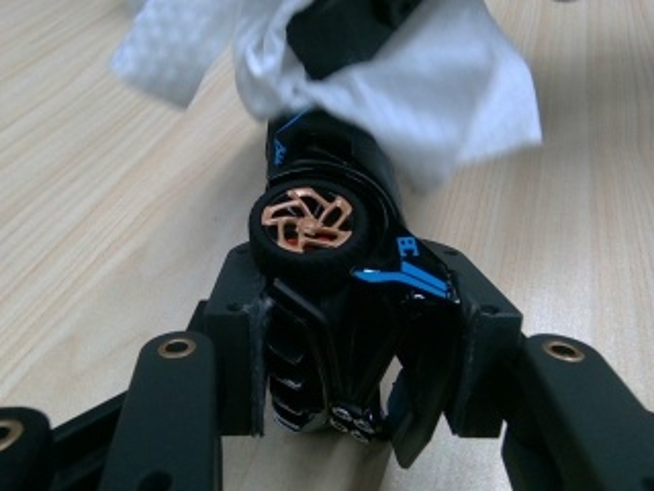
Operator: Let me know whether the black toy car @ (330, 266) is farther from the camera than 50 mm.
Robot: Yes.
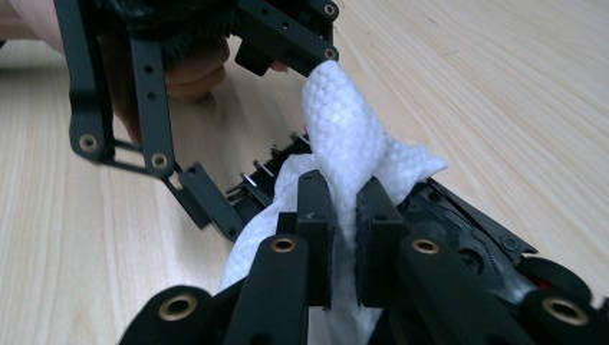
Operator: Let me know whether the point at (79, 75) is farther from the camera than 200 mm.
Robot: No.
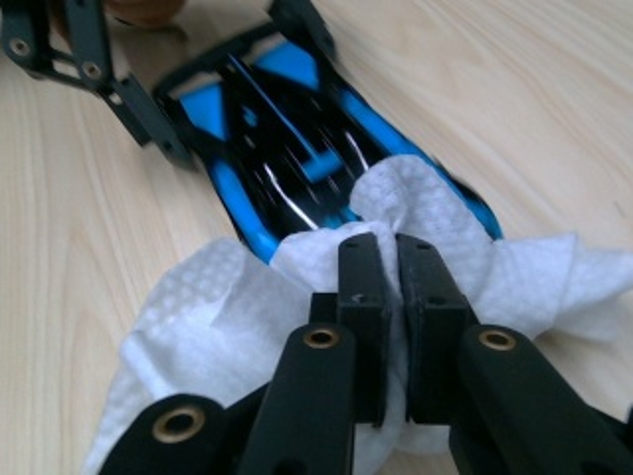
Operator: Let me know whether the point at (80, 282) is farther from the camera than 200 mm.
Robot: No.
